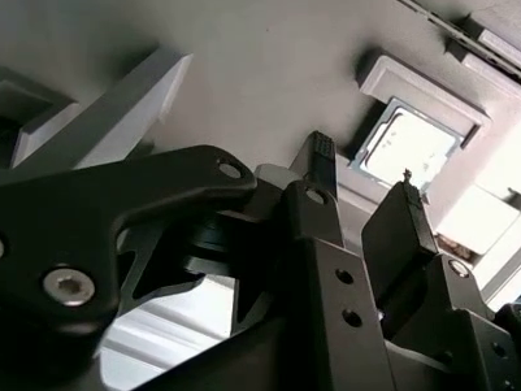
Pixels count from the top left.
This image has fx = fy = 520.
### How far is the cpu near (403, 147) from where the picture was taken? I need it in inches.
8.9 inches

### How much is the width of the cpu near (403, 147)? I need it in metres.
0.037 metres

